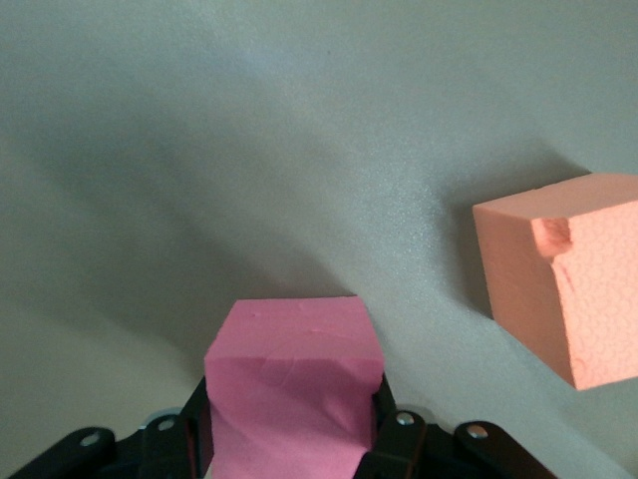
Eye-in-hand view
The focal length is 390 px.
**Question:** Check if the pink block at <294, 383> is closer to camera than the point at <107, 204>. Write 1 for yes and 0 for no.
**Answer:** 1

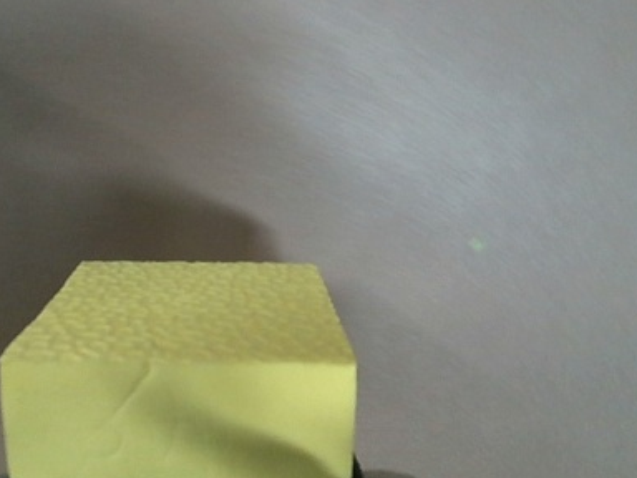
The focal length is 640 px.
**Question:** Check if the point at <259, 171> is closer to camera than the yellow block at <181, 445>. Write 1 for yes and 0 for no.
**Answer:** 0

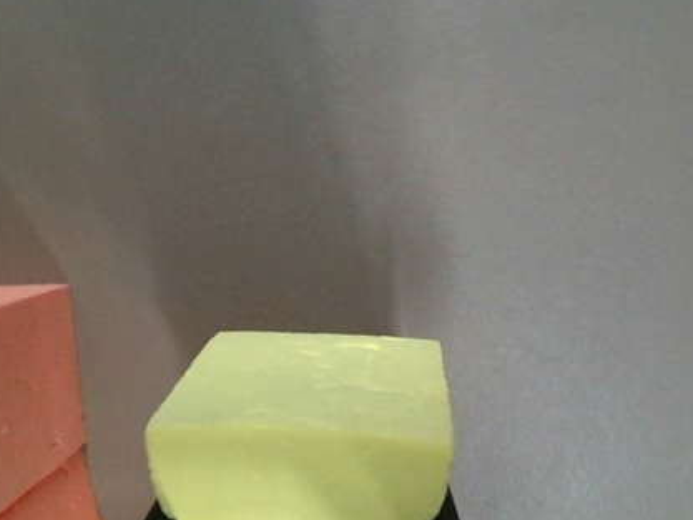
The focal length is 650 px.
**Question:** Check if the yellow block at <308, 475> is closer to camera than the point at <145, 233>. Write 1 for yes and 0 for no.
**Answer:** 1

